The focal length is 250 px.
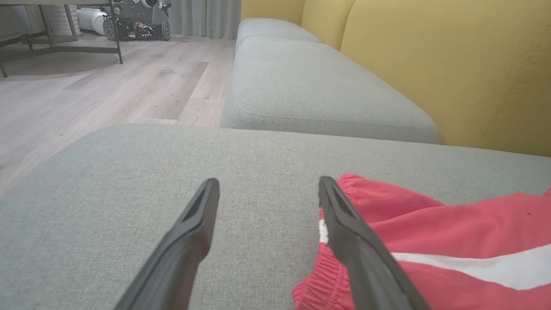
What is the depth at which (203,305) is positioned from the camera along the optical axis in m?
0.17

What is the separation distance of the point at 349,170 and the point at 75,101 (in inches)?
60.89

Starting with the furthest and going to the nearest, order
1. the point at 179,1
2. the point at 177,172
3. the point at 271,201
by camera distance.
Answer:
1. the point at 179,1
2. the point at 177,172
3. the point at 271,201

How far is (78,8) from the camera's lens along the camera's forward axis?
2.76 m

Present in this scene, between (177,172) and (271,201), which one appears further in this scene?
(177,172)

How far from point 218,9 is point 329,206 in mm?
3877

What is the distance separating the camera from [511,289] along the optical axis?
0.16m

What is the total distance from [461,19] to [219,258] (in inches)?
33.67

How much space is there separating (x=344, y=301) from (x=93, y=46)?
315.5 cm

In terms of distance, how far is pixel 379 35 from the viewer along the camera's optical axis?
1103mm

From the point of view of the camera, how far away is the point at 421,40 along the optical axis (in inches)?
32.50

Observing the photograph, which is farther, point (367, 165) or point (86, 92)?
point (86, 92)

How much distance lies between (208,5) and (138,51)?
56.54 inches

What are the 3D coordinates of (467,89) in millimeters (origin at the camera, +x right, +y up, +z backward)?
(485, 167, -643)

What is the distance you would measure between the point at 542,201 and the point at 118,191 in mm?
426

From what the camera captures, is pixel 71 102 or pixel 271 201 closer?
pixel 271 201

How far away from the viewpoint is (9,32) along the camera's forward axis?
1.77 metres

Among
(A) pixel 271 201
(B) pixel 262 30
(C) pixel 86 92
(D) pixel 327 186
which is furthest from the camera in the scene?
(B) pixel 262 30

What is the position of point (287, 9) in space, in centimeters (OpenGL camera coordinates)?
(12.6, 148.2, -259.0)

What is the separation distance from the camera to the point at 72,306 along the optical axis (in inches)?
6.40

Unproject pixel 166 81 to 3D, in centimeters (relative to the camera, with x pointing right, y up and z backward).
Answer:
(-74.5, 50.4, -170.8)

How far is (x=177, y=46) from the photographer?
2709mm

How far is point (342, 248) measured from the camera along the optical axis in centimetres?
8.2
